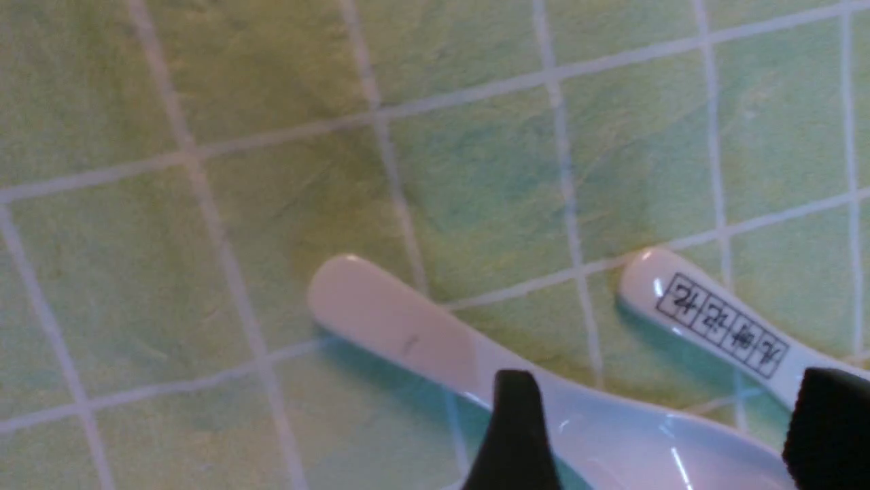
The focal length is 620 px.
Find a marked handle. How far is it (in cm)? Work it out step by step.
Pixel: (720, 320)
Edge pixels: (717, 357), (748, 307)
Size in pixels = √((748 − 717)² + (357 − 307)²) = 59 px
True size ≈ 1.5 cm
Distance = focal length × true size / size in pixels = 620 × 1.5 / 59 = 15.8 cm
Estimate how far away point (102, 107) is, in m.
0.120
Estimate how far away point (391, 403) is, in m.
0.147
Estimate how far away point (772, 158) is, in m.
0.159
